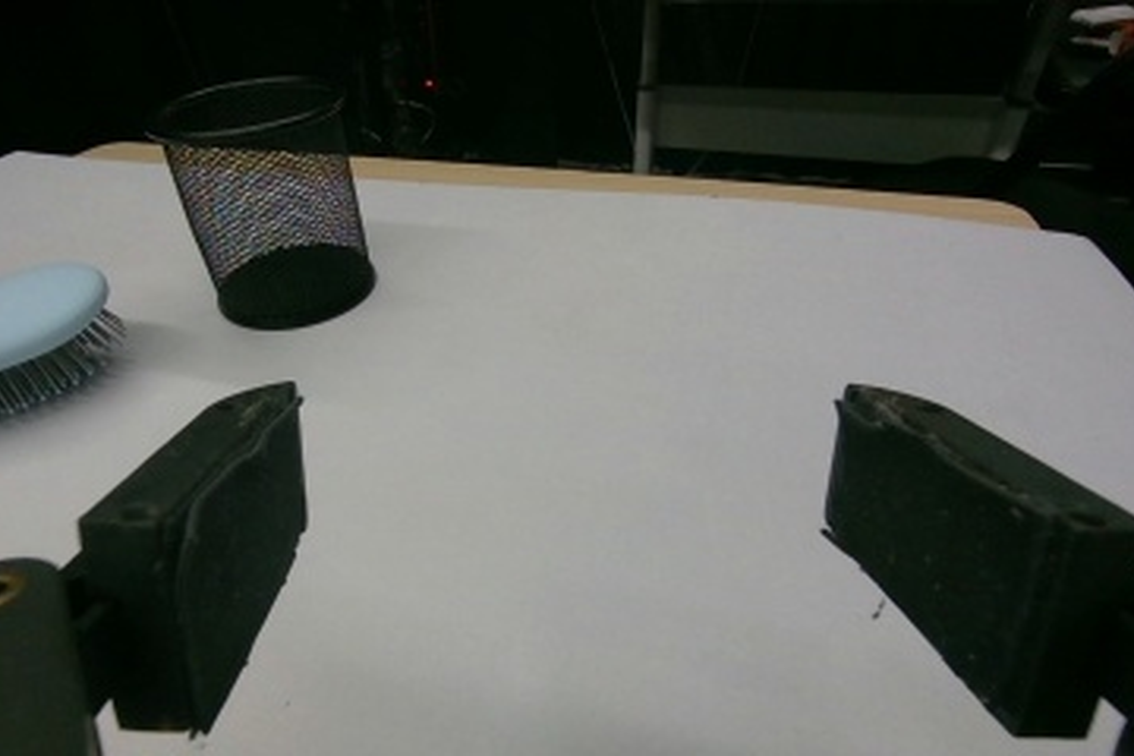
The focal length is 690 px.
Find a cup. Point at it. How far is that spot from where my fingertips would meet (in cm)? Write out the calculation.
Where the fingertips would meet: pixel (559, 416), depth ≈ 11.2 cm
Cup: pixel (250, 133), depth ≈ 28.0 cm
Ahead = object depth - fingertip depth = 28.0 - 11.2 = 16.8 cm
Right of the fingertips ≈ -11.4 cm
Down from the fingertips ≈ -10.6 cm
Straight-line distance = sqrt(ahead^2 + right^2 + down^2) = sqrt(16.8^2 + (-11.4)^2 + (-10.6)^2) = 22.9 cm
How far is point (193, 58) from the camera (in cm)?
144.8
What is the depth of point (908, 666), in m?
0.18
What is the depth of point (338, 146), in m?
0.32
